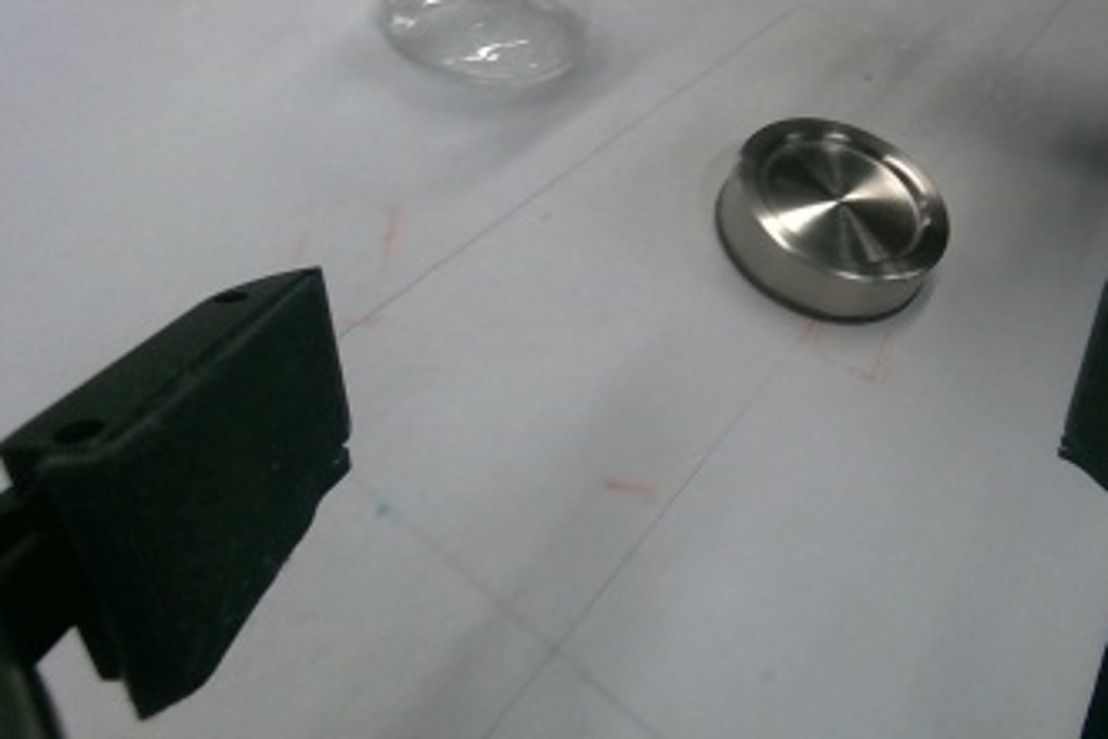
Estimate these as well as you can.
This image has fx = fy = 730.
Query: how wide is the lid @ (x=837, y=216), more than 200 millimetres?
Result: No.
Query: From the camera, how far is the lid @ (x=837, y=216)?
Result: Approximately 0.226 metres.
